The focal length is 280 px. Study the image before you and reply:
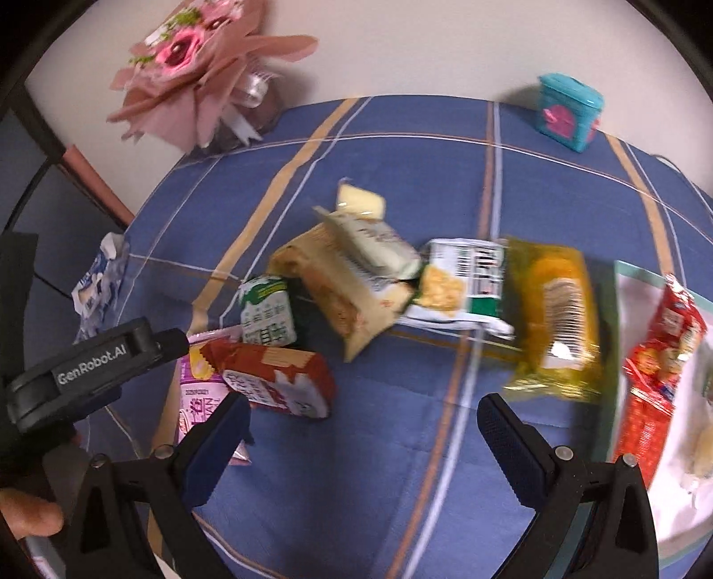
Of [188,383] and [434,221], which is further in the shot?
[434,221]

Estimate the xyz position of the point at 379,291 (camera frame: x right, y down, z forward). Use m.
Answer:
(0.011, -0.013, 0.163)

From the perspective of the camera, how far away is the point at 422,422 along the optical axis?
0.155 meters

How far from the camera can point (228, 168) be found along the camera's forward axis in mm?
352

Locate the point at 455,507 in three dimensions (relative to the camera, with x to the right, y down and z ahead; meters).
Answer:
(0.057, 0.117, 0.127)

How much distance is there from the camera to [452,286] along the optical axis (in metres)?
0.160

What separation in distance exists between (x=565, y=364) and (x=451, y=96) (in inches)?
16.32

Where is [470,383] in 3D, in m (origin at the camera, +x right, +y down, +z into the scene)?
(0.068, 0.044, 0.157)

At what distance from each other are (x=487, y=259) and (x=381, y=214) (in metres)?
0.098

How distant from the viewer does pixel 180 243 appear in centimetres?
29.8

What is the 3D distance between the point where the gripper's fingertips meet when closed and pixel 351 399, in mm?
47

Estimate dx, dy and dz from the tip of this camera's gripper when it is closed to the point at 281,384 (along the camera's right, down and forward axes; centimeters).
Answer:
(-4.4, 0.2, 1.2)

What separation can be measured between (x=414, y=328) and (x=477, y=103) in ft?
1.200

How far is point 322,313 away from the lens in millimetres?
201

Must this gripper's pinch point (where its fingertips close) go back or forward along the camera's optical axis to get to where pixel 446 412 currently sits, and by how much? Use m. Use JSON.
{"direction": "forward", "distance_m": 0.025}

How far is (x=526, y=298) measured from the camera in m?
0.143

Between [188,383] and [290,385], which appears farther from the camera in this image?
[188,383]

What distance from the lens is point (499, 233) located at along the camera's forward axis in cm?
19.4

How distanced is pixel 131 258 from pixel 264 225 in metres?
0.296

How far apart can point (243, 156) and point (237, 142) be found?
2.53 inches

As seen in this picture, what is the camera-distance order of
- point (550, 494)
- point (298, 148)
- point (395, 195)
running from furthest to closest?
point (298, 148), point (395, 195), point (550, 494)

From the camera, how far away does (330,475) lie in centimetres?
15.3

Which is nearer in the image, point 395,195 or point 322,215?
point 322,215

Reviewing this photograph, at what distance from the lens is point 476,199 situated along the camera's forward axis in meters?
0.211

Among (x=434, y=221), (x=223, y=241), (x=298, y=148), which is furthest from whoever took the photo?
(x=298, y=148)

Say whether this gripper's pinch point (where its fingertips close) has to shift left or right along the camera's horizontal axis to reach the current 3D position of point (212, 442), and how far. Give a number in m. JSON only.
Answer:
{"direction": "left", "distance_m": 0.048}

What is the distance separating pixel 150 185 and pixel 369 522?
28.06 inches
